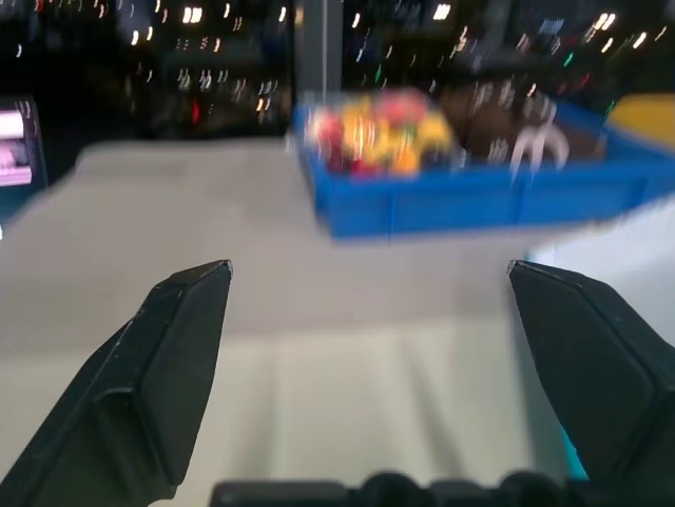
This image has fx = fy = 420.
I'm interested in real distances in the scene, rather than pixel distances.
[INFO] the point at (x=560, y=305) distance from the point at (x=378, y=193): 0.25 metres.
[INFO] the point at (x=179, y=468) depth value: 0.07 metres.
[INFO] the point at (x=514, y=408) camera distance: 0.21 metres.
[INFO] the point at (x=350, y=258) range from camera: 0.33 metres.
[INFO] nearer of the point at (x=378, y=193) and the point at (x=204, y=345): The point at (x=204, y=345).
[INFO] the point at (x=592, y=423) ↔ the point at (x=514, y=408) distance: 0.15 metres.
